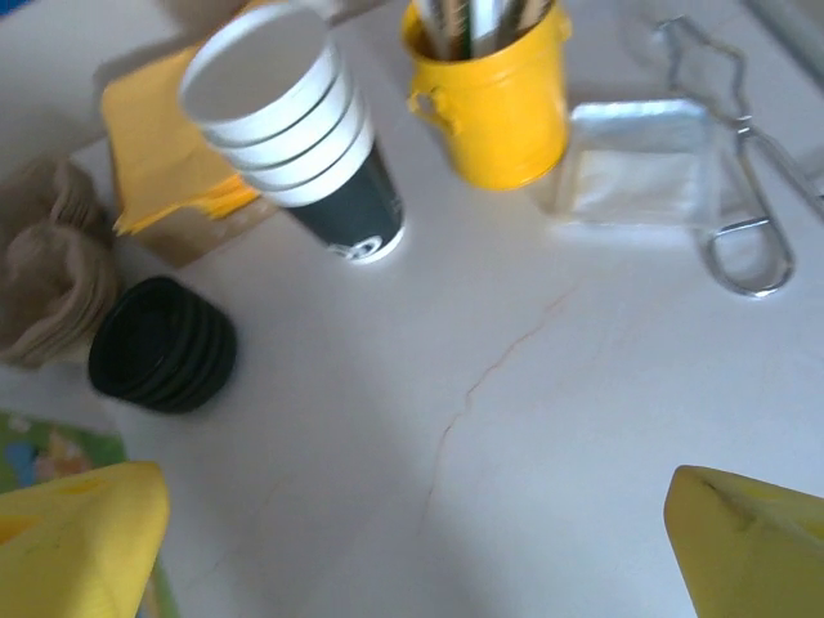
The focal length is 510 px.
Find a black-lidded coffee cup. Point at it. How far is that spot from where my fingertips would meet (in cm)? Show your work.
Where the fingertips would meet: at (416, 489), depth ≈ 9.4 cm
Black-lidded coffee cup: at (162, 343), depth ≈ 34.6 cm
Forward = object depth − fingertip depth = 34.6 − 9.4 = 25.2 cm
Right of the fingertips ≈ -17.1 cm
Down from the fingertips ≈ -1.0 cm
Distance = √(forward² + right² + down²) = √(25.2² + (-17.1)² + (-1.0)²) = 30.5 cm
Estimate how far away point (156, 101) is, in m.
0.46
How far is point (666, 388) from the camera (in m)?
0.28
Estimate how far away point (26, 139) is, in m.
0.59
